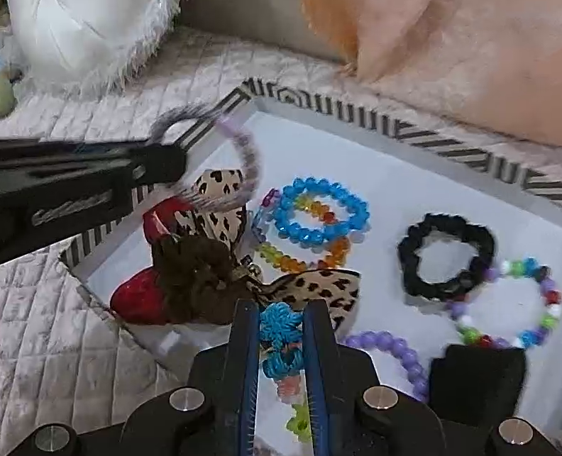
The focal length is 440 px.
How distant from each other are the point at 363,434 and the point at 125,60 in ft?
1.532

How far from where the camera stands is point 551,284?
0.231 metres

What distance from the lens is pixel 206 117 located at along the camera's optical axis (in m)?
0.351

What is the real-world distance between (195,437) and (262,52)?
497 mm

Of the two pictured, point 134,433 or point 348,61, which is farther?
point 348,61

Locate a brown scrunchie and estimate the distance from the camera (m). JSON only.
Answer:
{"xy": [196, 278], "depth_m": 0.245}

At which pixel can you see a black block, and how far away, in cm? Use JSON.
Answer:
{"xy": [477, 380], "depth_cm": 19.0}

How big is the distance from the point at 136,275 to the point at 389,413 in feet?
0.815

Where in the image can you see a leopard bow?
[317,291]

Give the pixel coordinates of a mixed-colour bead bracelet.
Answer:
[515,303]

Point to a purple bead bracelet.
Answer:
[390,346]

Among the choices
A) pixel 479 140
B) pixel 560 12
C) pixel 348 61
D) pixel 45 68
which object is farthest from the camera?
pixel 45 68

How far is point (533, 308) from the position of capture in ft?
0.765

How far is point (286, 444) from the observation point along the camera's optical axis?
22.0 centimetres

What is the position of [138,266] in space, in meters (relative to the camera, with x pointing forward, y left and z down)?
(0.314, 0.106, 0.029)

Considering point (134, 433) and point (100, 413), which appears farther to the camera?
point (100, 413)

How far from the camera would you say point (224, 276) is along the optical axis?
0.846 ft

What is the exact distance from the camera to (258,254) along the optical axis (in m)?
0.297

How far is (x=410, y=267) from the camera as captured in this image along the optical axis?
0.259m

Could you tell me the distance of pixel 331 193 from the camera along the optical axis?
0.313 meters

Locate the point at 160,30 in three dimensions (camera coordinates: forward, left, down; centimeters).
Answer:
(41.6, 12.7, -20.7)

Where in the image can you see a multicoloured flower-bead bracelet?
[279,341]

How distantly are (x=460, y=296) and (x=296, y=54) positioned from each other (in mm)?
356
